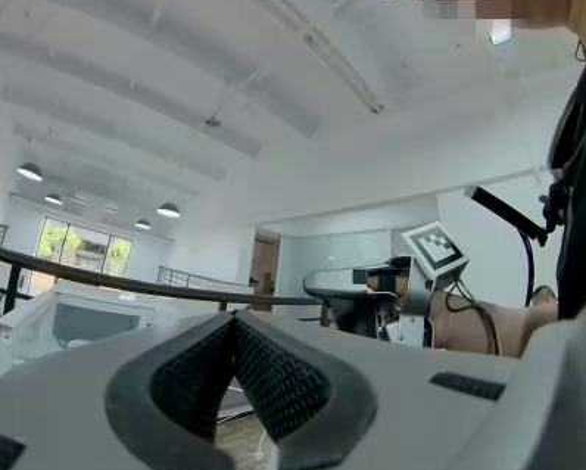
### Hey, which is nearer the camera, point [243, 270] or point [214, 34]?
Point [214, 34] is the nearer one.

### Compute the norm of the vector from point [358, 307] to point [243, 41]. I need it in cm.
304 centimetres

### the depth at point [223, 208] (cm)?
Roughly 511 centimetres.

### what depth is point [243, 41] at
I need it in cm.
Roughly 205 centimetres from the viewpoint.

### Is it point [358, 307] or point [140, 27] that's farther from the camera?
Point [140, 27] is further away.

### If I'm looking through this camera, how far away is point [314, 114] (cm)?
Depth: 340 centimetres.

